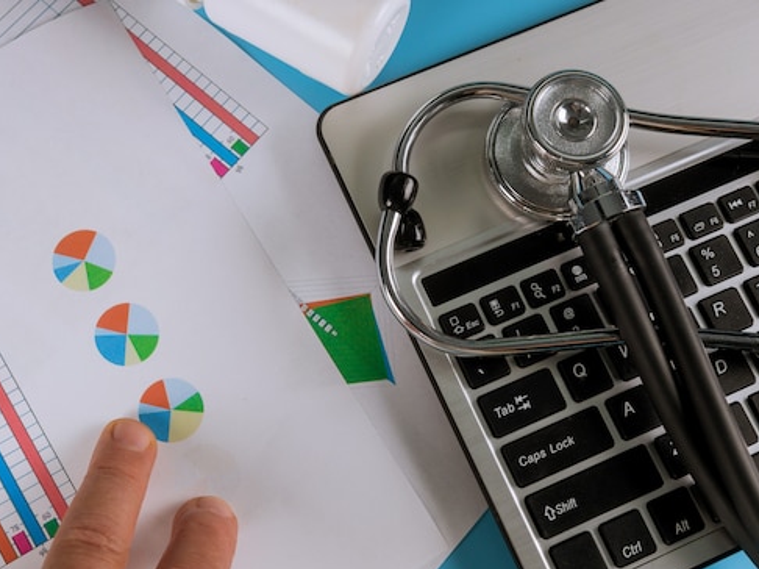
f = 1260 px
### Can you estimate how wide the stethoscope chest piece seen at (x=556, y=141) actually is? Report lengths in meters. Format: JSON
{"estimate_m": 0.042}

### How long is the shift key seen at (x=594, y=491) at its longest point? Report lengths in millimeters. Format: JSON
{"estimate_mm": 43}

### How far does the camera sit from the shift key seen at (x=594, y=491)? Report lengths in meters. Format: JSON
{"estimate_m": 0.413}

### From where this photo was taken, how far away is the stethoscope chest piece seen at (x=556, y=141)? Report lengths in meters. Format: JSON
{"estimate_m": 0.402}

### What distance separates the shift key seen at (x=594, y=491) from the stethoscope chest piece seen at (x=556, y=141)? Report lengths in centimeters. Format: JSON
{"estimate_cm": 11.5}

